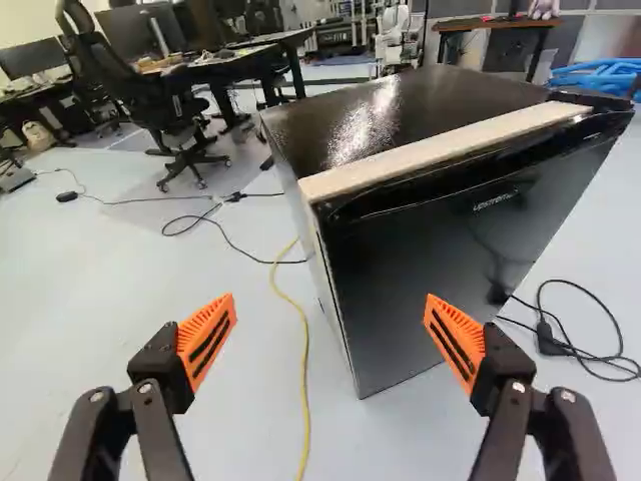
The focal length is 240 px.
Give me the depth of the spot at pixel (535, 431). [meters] Roughly 0.103 m.
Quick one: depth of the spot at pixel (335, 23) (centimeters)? The camera is 428.0 cm from the spot at pixel (335, 23).
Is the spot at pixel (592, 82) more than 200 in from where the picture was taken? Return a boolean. False
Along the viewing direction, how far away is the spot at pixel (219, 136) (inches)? That's 109.7 in.
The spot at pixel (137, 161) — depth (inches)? It's about 102.1 in away.
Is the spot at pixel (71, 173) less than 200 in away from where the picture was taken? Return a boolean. True
